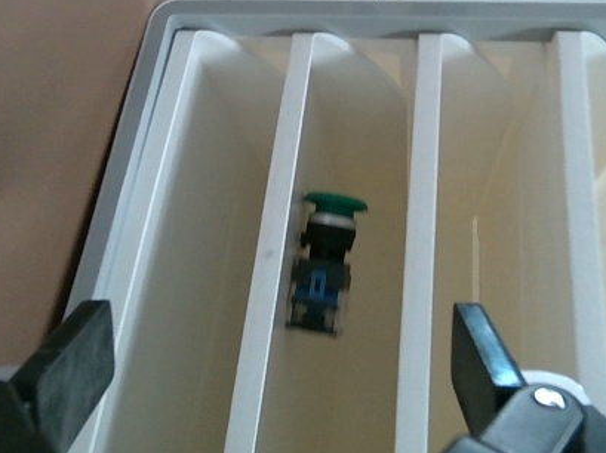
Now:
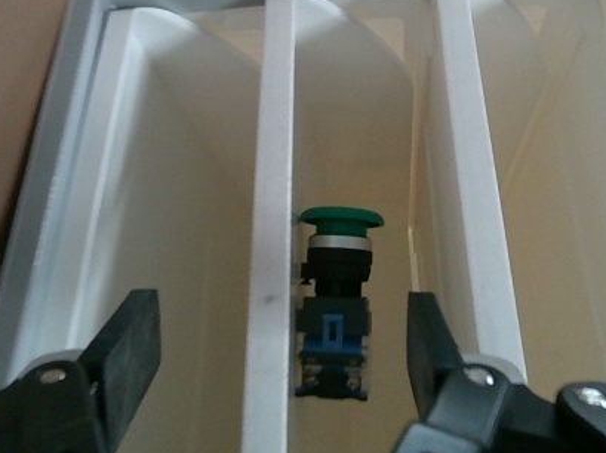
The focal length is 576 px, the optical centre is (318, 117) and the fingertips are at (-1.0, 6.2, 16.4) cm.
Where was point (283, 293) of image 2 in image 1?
[279, 252]
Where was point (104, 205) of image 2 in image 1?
[164, 175]
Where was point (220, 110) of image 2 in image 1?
[253, 108]
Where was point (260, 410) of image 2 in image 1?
[254, 333]
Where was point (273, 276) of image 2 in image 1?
[274, 240]
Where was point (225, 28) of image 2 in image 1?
[262, 49]
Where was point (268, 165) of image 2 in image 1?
[280, 161]
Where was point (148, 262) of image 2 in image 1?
[192, 218]
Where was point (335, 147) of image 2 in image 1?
[343, 144]
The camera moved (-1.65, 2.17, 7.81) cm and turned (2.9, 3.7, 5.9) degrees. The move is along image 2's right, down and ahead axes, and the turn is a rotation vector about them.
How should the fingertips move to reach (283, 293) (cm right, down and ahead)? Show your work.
In image 1: (279, 252)
Lens distortion: small, but the point shifts too little to triangulate reliably
Depth by eye ≈ 17.7 cm
Right of the camera = (x − centre x) × depth / focal length = (283 − 318) × 17.7 / 576 = -1.1 cm
Down from the camera = (y − centre y) × depth / focal length = (293 − 117) × 17.7 / 576 = 5.4 cm
From the fingertips = (right, down, depth) − fingertips = (-1.1, 5.4, 17.7) − (-1.0, 6.2, 16.4) = (-0.1, -0.8, 1.3) cm
Between the fingers? maybe
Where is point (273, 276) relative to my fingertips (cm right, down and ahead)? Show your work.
In image 1: (274, 240)
Lens distortion: small
Without the rotation = (274, 240) rotated by (-2.9, -3.7, -5.9) degrees = (250, 278)
Shift in x = 250 − 273 = -23 px
Pixels from centre = 250 − 318 = -68 px
Depth = (focal length × move right − pixels from centre × move ahead) / shift = (576 × (-1.65) − (-68) × 7.81) / (-23) = (-950.4 − (-531.08)) / (-23) = -419.32 / (-23) = 18.2 cm
Right of the camera = (x − centre x) × depth / focal length = (273 − 318) × 18.2 / 576 = -1.4 cm
Down from the camera = (y − centre y) × depth / focal length = (276 − 117) × 18.2 / 576 = 5.0 cm
From the fingertips = (right, down, depth) − fingertips = (-1.4, 5.0, 18.2) − (-1.0, 6.2, 16.4) = (-0.4, -1.2, 1.8) cm
Between the fingers? no
